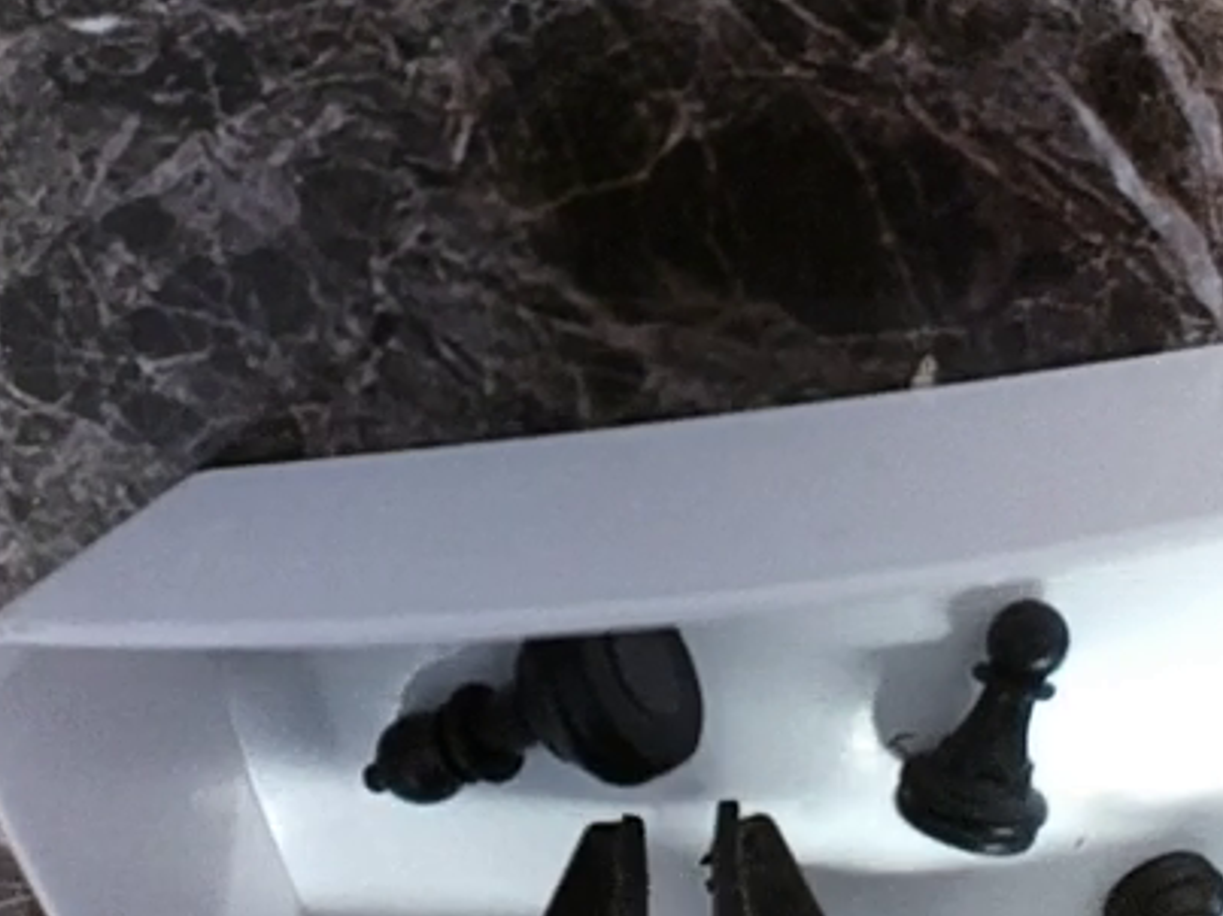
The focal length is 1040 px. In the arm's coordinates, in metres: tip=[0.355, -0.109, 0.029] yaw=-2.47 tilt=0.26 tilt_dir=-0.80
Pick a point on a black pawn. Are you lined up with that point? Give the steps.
Black pawn: pixel (969, 796)
Spot straight below the gripper: (684, 788)
Error right in the picture: about 0.027 m
Error up in the picture: about 0.005 m
Picture right, in the arm's axes = (cos(yaw), sin(yaw)) = (cos(-2.47), sin(-2.47)) = (-0.783, -0.622)
Picture up, in the arm's axes = (-sin(yaw), cos(yaw)) = (0.622, -0.783)
Move = error right * picture right + error up * picture up = 0.027 * (-0.783, -0.622) + 0.005 * (0.622, -0.783) = (-0.018, -0.021) m
Target = tip + move = (0.355, -0.109) + (-0.018, -0.021) = (0.337, -0.130) m
Distance to move = sqrt((-0.018)^2 + (-0.021)^2) = 0.028 m
Lined up (within 0.02 m)? 0.028 >= 0.02, so no
